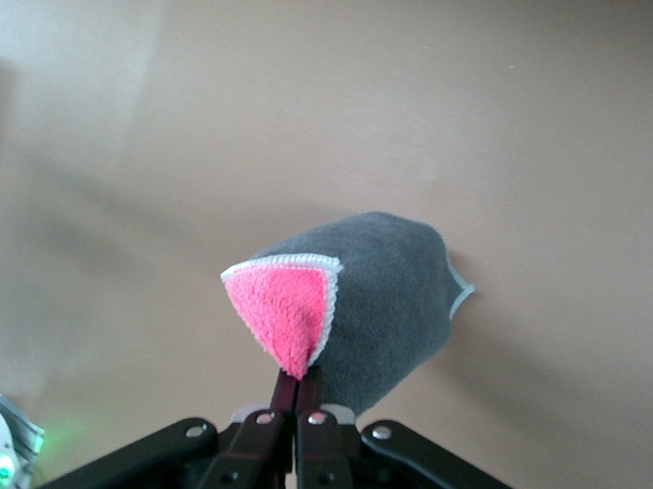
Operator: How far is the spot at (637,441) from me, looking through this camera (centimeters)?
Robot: 39.0 centimeters
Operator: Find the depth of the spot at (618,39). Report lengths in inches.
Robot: 15.2 inches
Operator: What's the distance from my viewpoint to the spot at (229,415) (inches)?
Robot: 21.7 inches
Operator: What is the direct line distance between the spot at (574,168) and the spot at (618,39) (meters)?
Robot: 0.129 meters
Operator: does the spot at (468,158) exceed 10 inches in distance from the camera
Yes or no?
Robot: yes
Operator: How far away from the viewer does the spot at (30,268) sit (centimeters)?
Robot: 68.3 centimeters
